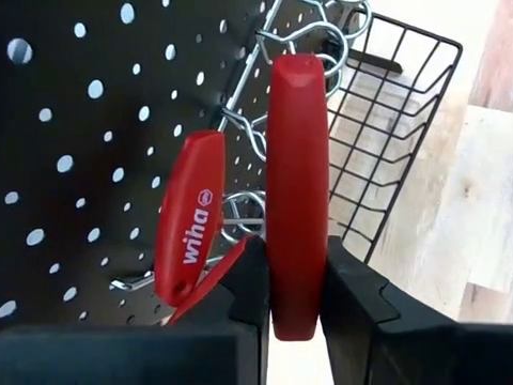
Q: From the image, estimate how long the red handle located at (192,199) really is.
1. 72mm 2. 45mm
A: 1
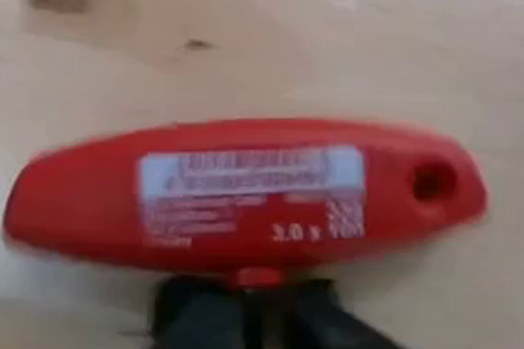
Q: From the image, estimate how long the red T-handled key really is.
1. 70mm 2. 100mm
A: 1
